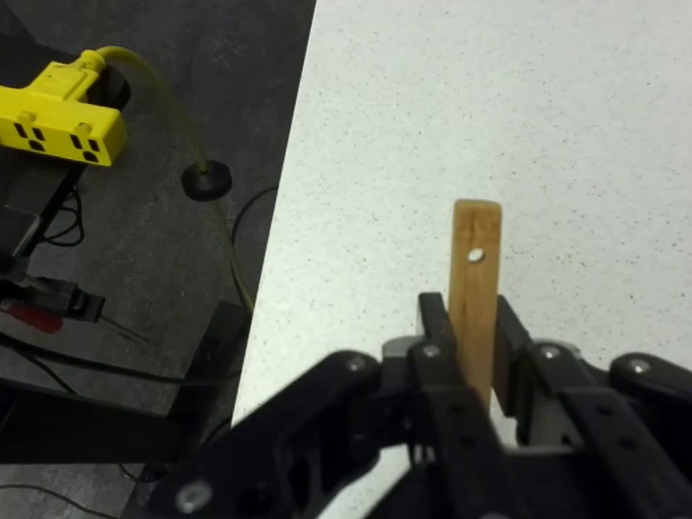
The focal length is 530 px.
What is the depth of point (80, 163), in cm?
40.0
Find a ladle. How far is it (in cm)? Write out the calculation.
Position in the image: (476, 231)
Edge pixels: (448, 303), (496, 306)
Span in pixels = √((496 - 448)² + (306 - 303)²) = 48 px
Physical span ≈ 1.3 cm
Depth = focal length · physical span / span in pixels = 530 · 1.3 / 48 = 14.4 cm
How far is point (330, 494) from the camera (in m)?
0.11
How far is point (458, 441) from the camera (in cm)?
8.9
